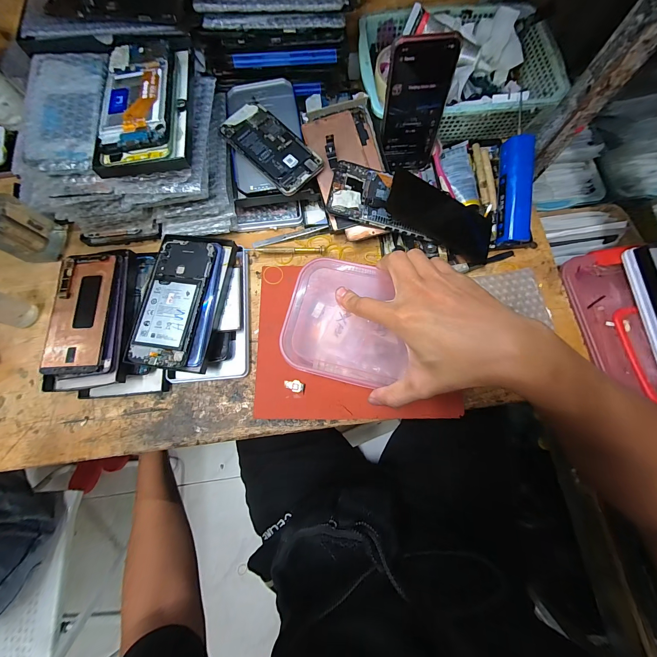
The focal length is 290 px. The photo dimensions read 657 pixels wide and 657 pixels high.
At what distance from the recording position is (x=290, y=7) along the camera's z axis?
330 millimetres

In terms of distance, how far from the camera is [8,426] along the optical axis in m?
0.34

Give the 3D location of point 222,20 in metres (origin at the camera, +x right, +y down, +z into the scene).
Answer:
(-0.125, -0.364, 0.337)

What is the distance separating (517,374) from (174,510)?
49.8 cm

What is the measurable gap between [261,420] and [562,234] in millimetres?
561

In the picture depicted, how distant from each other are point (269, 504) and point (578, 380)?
18.38 inches

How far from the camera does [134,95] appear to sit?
302mm

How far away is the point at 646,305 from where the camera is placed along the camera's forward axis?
39.0cm

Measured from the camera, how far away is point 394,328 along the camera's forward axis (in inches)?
9.78

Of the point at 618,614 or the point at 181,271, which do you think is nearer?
the point at 181,271

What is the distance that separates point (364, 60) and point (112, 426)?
0.57m

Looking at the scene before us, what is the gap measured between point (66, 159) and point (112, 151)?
0.05 m

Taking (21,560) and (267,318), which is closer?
(267,318)

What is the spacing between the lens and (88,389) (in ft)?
1.13

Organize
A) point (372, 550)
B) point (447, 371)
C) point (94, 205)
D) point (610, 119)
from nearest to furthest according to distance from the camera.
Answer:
point (447, 371), point (372, 550), point (94, 205), point (610, 119)

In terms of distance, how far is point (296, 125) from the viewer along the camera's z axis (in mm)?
384

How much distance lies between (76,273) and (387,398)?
0.41 m

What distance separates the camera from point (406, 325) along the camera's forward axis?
24.1cm

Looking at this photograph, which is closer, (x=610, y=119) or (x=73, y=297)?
(x=73, y=297)

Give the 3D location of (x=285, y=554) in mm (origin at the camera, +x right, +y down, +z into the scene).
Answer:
(-53, 279, 352)

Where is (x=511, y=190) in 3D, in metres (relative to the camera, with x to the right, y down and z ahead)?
(0.237, -0.179, 0.369)

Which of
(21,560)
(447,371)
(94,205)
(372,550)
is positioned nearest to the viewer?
(447,371)

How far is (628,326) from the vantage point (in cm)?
39.5
